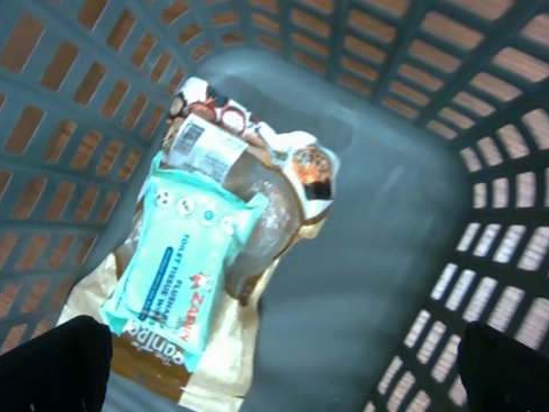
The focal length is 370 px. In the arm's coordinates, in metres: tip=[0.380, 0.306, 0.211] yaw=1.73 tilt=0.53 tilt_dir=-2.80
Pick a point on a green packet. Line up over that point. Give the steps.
Green packet: at (199, 219)
Spot straight below the gripper: (305, 267)
Error right in the picture ≈ -0.062 m
Error up in the picture ≈ 0.034 m
Picture right, in the arm's axes = (cos(yaw), sin(yaw)) = (cos(1.73), sin(1.73)) = (-0.159, 0.987)
Picture up, in the arm's axes = (-sin(yaw), cos(yaw)) = (-0.987, -0.159)
Move = error right · picture right + error up · picture up = -0.062 · (-0.159, 0.987) + 0.034 · (-0.987, -0.159) = (-0.024, -0.067) m
Target = tip + move = (0.380, 0.306) + (-0.024, -0.067) = (0.356, 0.239) m
Distance to move = √((-0.024)² + (-0.067)²) = 0.071 m
Lined up before the move (within 0.02 m)? 0.071 ≥ 0.02, so no
